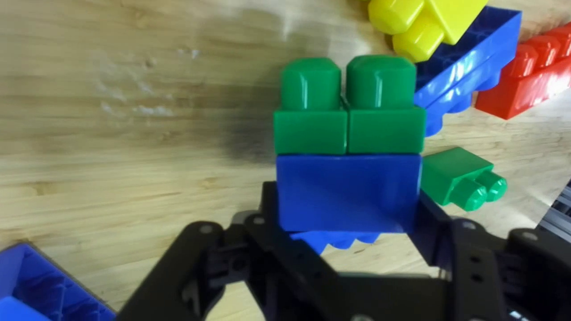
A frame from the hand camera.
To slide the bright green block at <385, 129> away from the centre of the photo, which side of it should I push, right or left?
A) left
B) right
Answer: A) left
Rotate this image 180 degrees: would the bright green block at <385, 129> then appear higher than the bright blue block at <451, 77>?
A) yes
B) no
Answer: A) yes
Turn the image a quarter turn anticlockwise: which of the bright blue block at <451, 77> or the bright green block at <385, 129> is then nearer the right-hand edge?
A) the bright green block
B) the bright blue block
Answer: A) the bright green block
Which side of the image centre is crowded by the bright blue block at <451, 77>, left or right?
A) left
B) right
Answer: B) right
